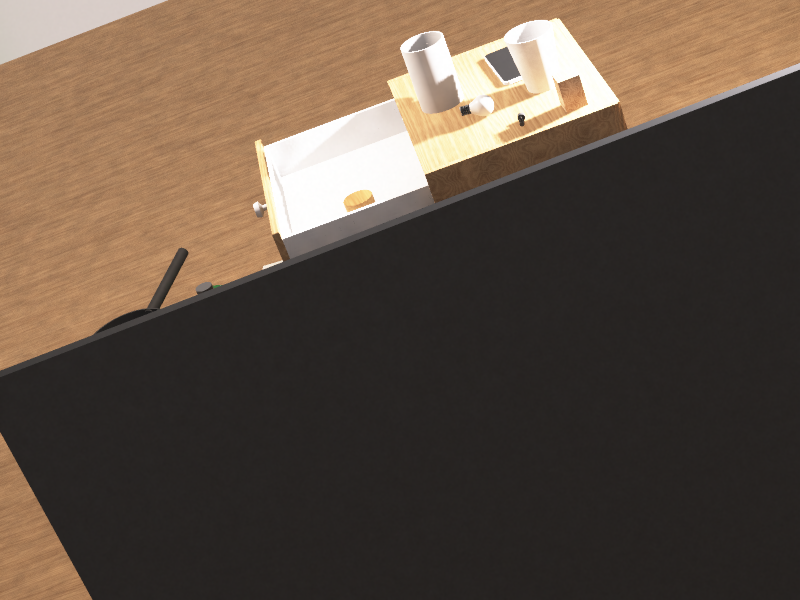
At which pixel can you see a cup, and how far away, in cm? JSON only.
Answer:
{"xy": [534, 54], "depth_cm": 268.7}

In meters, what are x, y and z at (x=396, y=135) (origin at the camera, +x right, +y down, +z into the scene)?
(-0.006, -0.294, 3.002)

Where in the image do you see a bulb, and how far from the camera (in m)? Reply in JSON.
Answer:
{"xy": [478, 106], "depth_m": 2.705}

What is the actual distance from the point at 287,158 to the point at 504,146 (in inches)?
20.79

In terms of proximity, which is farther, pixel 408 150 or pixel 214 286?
pixel 214 286

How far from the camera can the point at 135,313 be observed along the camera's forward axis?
3214 mm

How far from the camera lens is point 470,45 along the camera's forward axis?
5827 millimetres

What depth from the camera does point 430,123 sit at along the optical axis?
9.091 feet

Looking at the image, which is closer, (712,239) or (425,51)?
(712,239)

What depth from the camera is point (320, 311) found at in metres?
2.45

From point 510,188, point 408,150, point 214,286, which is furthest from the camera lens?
point 214,286

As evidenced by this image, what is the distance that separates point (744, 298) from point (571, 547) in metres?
0.50

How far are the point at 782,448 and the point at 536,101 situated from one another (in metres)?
0.69

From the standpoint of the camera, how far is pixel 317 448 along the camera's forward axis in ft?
8.39

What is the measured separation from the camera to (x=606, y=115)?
2.61m

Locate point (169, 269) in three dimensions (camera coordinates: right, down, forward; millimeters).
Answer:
(-449, -59, 3272)

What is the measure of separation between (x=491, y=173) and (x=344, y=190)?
1.132 feet

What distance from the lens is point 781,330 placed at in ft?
8.56

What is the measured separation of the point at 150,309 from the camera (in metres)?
3.20
